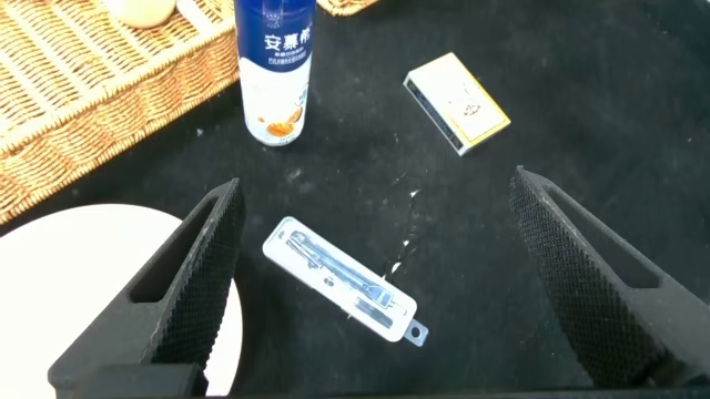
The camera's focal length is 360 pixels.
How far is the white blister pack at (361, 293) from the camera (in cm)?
28.1
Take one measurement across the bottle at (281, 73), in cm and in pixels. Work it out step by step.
Real size: about 4.5 cm
Endpoints: (240, 73), (308, 73)
Size in the image = 308 - 240 = 68 px
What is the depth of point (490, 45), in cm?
41.4
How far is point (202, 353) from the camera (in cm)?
8.7
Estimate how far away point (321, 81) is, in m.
0.351
